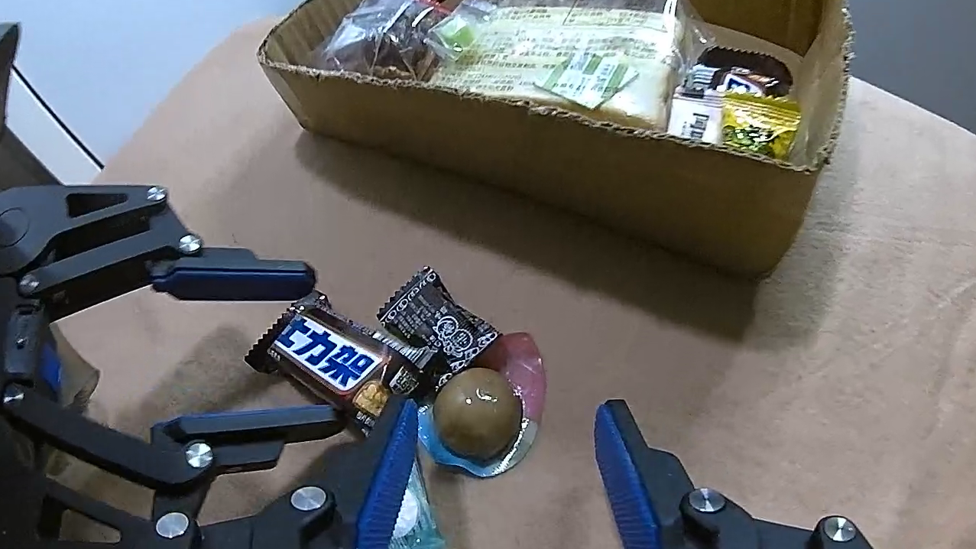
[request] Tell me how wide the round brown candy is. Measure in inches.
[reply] Approx. 1.1 inches
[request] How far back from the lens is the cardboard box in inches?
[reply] Approx. 5.3 inches
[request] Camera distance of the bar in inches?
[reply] Approx. 5.7 inches
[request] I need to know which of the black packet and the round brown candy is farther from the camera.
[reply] The black packet
